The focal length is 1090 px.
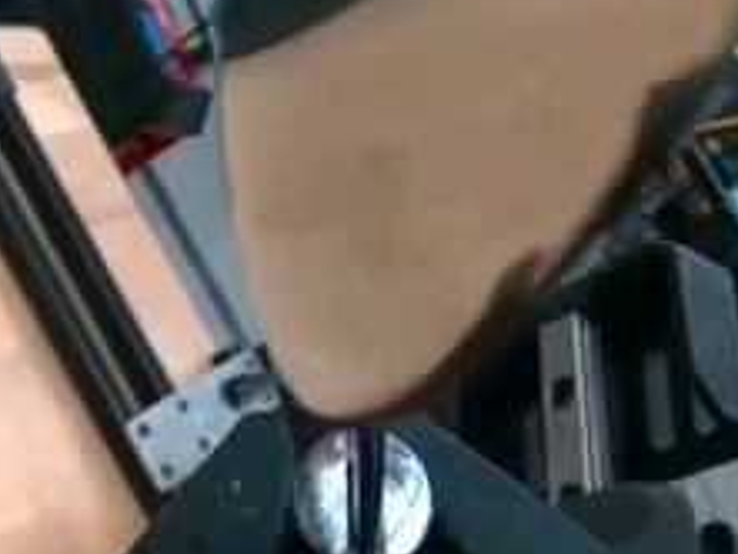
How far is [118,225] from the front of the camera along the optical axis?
785mm

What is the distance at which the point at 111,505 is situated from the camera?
2.149 ft

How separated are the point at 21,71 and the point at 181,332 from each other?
22.7 centimetres

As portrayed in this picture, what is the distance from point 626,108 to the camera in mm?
66

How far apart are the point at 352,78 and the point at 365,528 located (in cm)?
3.3

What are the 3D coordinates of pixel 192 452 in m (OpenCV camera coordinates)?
(-0.119, 0.117, 0.711)

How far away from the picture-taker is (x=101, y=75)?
1971mm

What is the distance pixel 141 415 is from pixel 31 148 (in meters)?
0.200

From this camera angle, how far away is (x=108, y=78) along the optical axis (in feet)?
6.460

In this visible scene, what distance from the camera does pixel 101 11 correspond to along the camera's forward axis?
199.0 cm

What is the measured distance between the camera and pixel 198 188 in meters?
2.732

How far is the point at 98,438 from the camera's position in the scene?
674mm

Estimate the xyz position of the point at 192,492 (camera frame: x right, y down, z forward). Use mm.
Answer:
(-14, 17, 85)

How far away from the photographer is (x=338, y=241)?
0.251ft

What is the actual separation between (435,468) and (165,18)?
2.076 metres

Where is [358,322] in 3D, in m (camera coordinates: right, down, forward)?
(-0.001, 0.003, 0.076)
